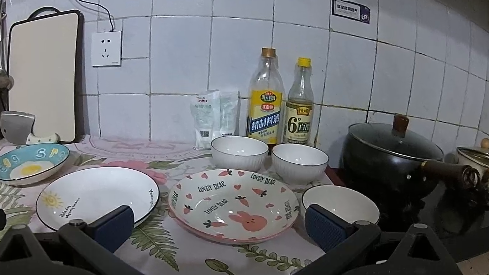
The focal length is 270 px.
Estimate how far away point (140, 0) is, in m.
0.578
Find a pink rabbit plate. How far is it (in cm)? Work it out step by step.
Position in the image: (234, 207)
Edges: (169, 204), (299, 209)
Span in the image = √((299 − 169)² + (209 − 204)²) = 130 px
True span ≈ 19.5 cm
Depth = focal length × true span ÷ span in the image = 270 × 19.5 ÷ 130 = 40.5 cm
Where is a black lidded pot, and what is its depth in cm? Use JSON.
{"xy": [390, 157], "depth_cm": 43.2}
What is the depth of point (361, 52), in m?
0.614
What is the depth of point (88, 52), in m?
0.624
